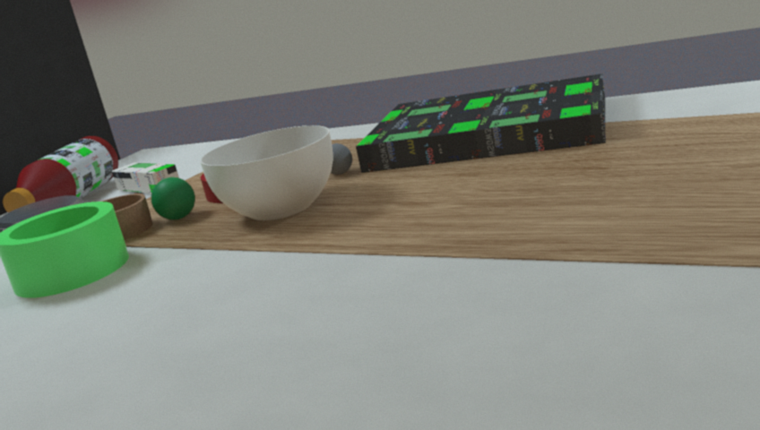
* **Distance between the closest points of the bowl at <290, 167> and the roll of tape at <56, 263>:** 8.4 centimeters
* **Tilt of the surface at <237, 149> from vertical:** 2°
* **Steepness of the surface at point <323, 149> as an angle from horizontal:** 87°
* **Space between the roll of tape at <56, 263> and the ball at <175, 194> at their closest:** 5.3 centimeters
